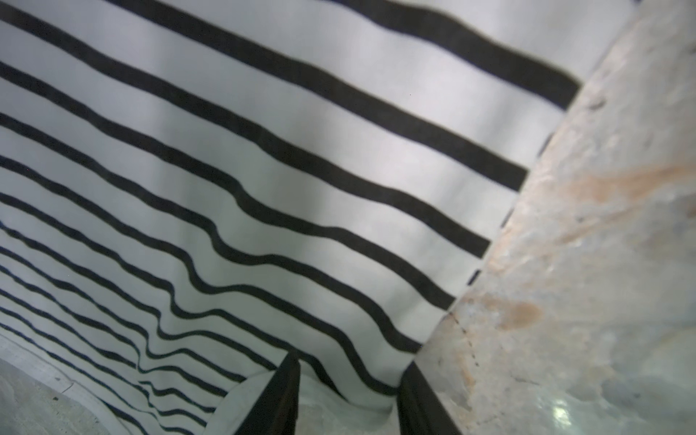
Let me know whether the spot at pixel (481, 312) is farther from the camera than 30 millimeters. Return a boolean.
true
Is it the spot at pixel (204, 88) or the spot at pixel (179, 322) that's closer to the camera? Reply in plain English.
The spot at pixel (204, 88) and the spot at pixel (179, 322) differ in depth, and the closer of them is the spot at pixel (204, 88).
Guess how far the spot at pixel (171, 88) is from the lens. Reply in plain English.
The distance from the camera to the spot at pixel (171, 88) comes out to 72 millimeters.
How far into the scene is the spot at pixel (64, 359), counting from the camera? Reply in plain English.
The spot at pixel (64, 359) is at a depth of 156 millimeters.
How far is the spot at pixel (171, 88) from the spot at pixel (179, 322)? Reply in plain English.
The spot at pixel (179, 322) lies at a distance from the spot at pixel (171, 88) of about 95 millimeters.
distance from camera to the spot at pixel (245, 25)? Reply in plain English.
The spot at pixel (245, 25) is at a depth of 60 millimeters.
Tell me the distance from the camera to the spot at pixel (616, 385). Reply in plain English.
Measured from the camera, the spot at pixel (616, 385) is 76 millimeters away.
